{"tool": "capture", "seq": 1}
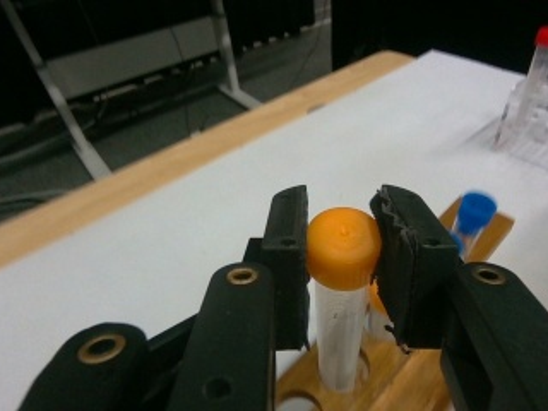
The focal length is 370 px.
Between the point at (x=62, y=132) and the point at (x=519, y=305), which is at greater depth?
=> the point at (x=62, y=132)
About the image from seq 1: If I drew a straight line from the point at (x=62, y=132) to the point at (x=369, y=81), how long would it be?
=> roughly 164.4 cm
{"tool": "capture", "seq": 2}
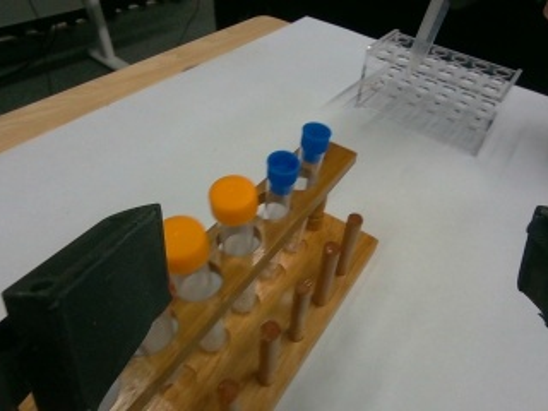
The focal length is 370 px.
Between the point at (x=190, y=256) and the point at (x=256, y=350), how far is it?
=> roughly 11.0 cm
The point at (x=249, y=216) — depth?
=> roughly 16.2 cm
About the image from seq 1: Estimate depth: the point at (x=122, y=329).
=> roughly 6.4 cm
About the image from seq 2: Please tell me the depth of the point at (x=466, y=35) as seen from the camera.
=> roughly 93.0 cm
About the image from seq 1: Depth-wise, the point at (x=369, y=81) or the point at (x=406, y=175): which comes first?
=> the point at (x=406, y=175)
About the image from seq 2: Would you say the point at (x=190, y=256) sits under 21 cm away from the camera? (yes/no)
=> yes
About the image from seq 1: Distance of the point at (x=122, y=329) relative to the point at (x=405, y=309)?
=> roughly 5.4 cm
